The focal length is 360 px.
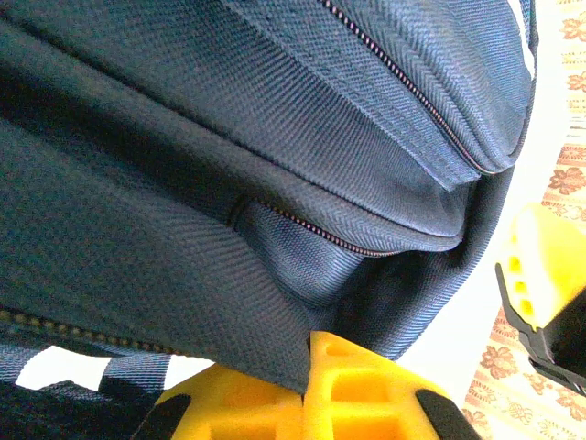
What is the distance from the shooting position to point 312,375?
69 millimetres

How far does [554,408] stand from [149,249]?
848 mm

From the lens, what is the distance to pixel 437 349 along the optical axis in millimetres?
521

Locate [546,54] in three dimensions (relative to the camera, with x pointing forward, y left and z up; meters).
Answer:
(0.545, -0.386, 0.256)

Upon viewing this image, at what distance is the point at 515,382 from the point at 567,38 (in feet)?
2.096

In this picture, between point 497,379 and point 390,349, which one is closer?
point 390,349

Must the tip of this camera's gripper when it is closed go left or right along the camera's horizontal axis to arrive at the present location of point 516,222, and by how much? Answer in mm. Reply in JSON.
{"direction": "right", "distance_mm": 113}

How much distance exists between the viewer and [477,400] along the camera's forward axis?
734 millimetres

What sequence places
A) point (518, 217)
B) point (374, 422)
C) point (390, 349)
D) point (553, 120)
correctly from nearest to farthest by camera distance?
point (374, 422), point (390, 349), point (518, 217), point (553, 120)

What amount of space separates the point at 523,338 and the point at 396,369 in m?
0.168

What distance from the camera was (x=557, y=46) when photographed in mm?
574

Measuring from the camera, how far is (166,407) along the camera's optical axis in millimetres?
61

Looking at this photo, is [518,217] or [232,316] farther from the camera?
[518,217]

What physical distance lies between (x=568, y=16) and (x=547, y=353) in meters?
0.623

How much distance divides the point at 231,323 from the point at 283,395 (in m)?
0.016

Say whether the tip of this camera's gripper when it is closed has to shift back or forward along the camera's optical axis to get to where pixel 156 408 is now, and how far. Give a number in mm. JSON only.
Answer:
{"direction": "back", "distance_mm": 33}

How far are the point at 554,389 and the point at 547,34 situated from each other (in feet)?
2.034

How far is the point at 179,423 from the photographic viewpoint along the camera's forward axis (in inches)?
2.23

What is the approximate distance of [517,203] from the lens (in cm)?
62.8

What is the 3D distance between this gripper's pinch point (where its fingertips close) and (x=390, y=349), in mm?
48

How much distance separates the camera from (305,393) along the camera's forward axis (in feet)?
0.210

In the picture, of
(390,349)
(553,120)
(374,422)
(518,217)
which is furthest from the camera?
(553,120)

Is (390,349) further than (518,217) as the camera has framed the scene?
No

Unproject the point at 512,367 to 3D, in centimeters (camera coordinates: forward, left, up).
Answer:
(71.7, -43.9, -29.7)

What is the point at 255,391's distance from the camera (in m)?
0.066

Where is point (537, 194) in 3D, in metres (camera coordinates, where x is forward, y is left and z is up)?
(0.699, -0.477, 0.051)

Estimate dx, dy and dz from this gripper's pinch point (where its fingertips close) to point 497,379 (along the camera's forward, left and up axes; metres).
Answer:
(0.632, -0.412, -0.291)
